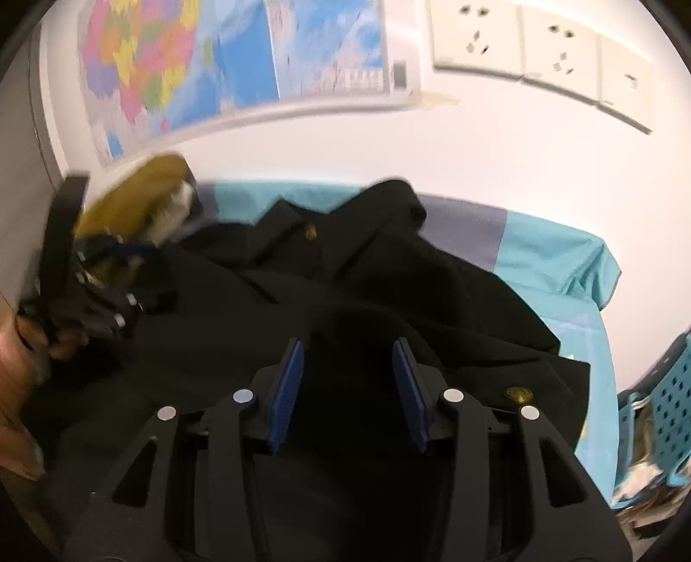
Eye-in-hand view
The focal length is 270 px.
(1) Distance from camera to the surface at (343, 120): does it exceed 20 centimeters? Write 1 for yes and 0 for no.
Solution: 1
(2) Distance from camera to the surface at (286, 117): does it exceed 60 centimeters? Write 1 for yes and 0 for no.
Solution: 0
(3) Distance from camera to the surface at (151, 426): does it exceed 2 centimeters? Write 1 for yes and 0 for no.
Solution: 1
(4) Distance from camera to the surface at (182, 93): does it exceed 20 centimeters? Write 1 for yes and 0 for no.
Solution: 1
